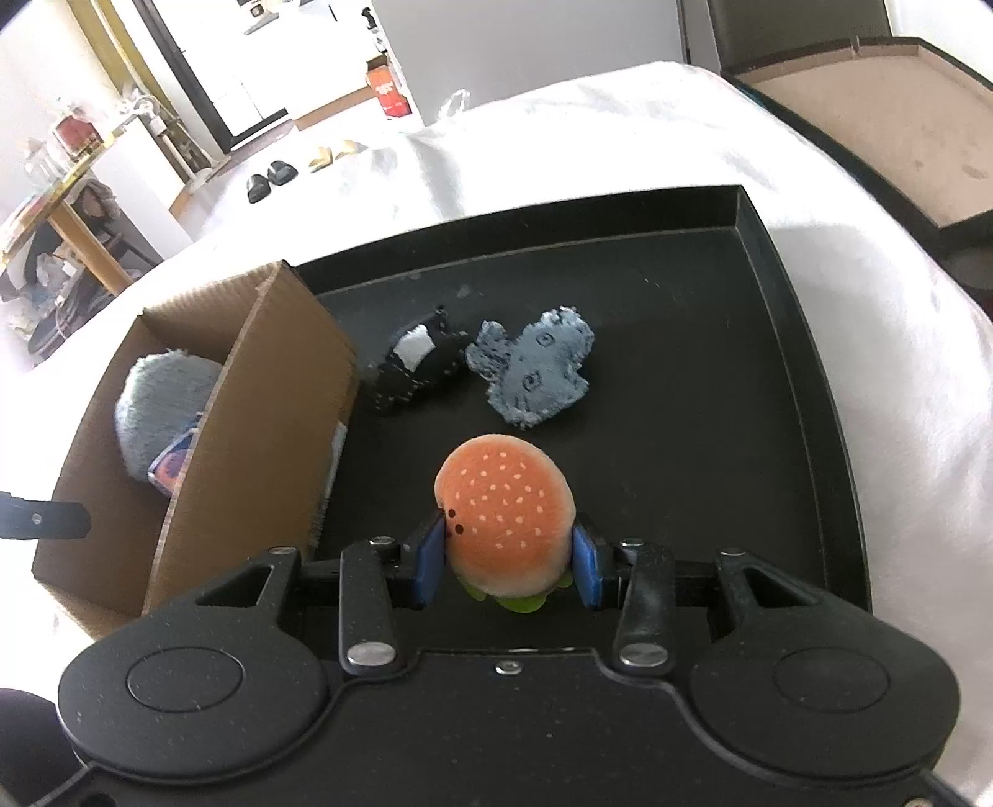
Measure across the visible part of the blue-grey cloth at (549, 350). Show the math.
Actual size ≈ 5.8 cm
Edge pixels: (489, 385), (590, 328)
Size in pixels = √((590 − 489)² + (385 − 328)²) = 116 px
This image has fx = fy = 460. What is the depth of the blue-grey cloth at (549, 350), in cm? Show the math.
Distance from the camera = focal length × actual size / size in pixels = 460 × 5.8 / 116 = 23.0 cm
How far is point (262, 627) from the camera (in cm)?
5.8
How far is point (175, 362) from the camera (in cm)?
21.2
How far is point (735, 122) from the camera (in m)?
0.316
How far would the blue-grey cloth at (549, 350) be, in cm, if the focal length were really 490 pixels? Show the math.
Distance from the camera = focal length × actual size / size in pixels = 490 × 5.8 / 116 = 24.5 cm
